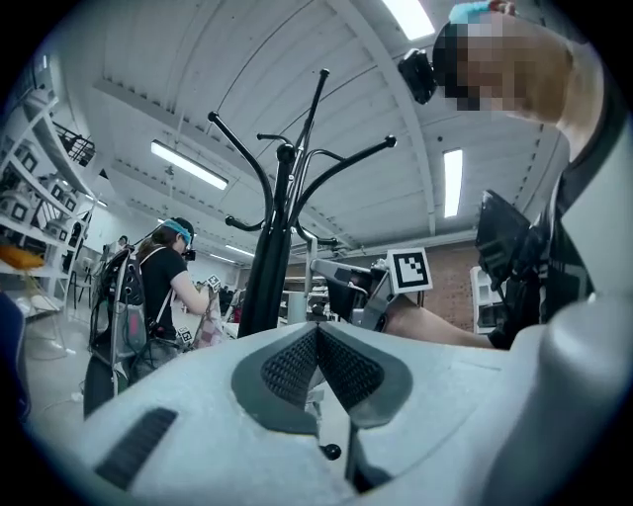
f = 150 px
greater camera distance (pixel (444, 297), pixel (435, 171)) = pixel (444, 297)
distance from pixel (268, 206) to pixel (435, 171) (meters) = 2.37
nearest pick (pixel (238, 119), pixel (412, 196)) = pixel (238, 119)
camera-to-pixel (268, 206) distance (meters) = 0.24
depth of pixel (223, 249) (meters) = 4.54
pixel (332, 210) camera depth (meters) = 2.84
real distance pixel (412, 196) to pixel (238, 119) (meters) = 2.65
